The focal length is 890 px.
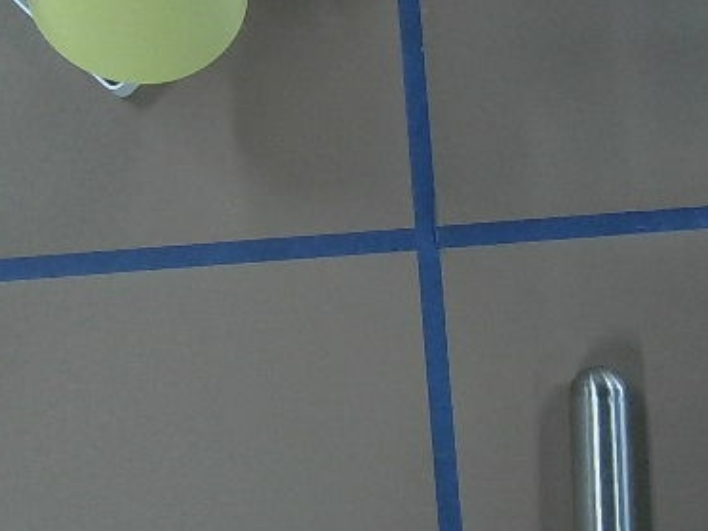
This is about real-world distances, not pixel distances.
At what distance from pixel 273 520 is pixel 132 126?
181mm

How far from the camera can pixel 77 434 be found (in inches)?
15.08

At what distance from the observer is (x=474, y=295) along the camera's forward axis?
1.252 ft

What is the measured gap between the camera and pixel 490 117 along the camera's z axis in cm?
38.5

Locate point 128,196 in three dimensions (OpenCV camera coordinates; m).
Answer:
(-0.098, -0.030, 0.388)

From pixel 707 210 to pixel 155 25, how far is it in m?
0.25

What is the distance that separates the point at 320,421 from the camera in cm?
38.1

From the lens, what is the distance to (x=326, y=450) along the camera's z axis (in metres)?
0.38

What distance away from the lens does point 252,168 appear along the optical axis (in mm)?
387

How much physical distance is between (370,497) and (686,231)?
178 mm

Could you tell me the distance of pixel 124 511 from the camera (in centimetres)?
38.1

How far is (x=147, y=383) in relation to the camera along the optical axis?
1.258 feet

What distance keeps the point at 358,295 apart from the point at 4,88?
180mm

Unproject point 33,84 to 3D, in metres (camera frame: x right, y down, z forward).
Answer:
(-0.141, -0.079, 0.391)

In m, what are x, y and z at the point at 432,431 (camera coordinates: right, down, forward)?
(0.034, 0.071, 0.379)

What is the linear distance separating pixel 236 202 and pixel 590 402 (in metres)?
0.17

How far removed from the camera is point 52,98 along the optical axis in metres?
0.39
